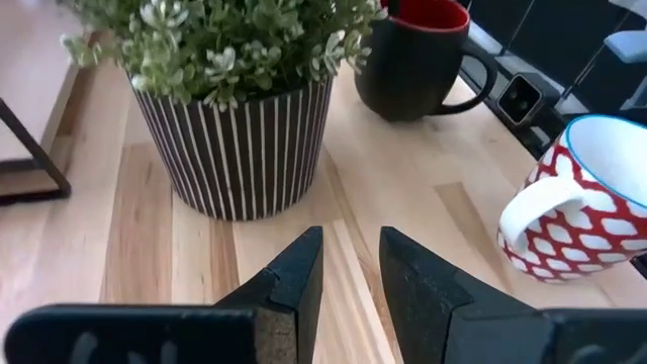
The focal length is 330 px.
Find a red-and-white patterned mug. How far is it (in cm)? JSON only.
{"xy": [576, 203], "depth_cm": 19.1}
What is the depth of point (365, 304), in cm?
22.7
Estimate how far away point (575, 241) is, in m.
0.202
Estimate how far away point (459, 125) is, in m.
0.372
